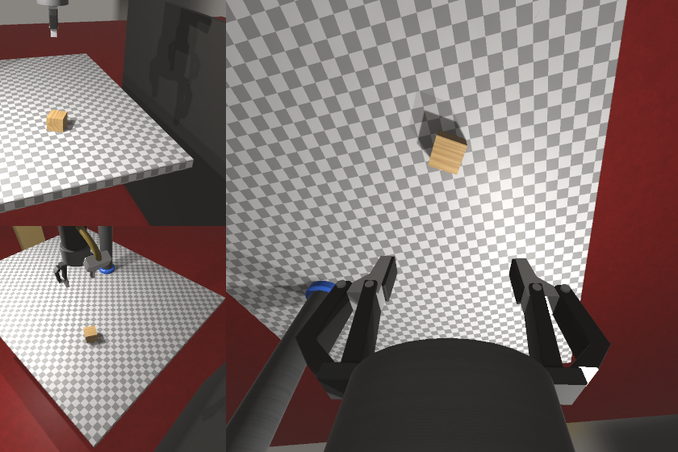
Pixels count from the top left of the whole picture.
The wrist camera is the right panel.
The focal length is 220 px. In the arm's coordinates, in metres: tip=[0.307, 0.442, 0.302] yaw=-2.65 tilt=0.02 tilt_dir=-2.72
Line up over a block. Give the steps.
Block: pixel (447, 152)
Going straight down, the gripper lands at: (451, 157)
Error right in the picture: about -0.006 m
Error up in the picture: about 0.008 m
Picture right, in the arm's axes = (cos(yaw), sin(yaw)) = (cos(-2.65), sin(-2.65)) = (-0.882, -0.472)
Picture up, in the arm's axes = (-sin(yaw), cos(yaw)) = (0.472, -0.882)
Move = error right * picture right + error up * picture up = -0.006 * (-0.882, -0.472) + 0.008 * (0.472, -0.882) = (0.009, -0.004) m
Target = tip + move = (0.307, 0.442) + (0.009, -0.004) = (0.316, 0.438) m
Length of the move = sqrt(0.009^2 + (-0.004)^2) = 0.010 m
Lined up already (within 0.02 m)? 0.010 < 0.02, so yes
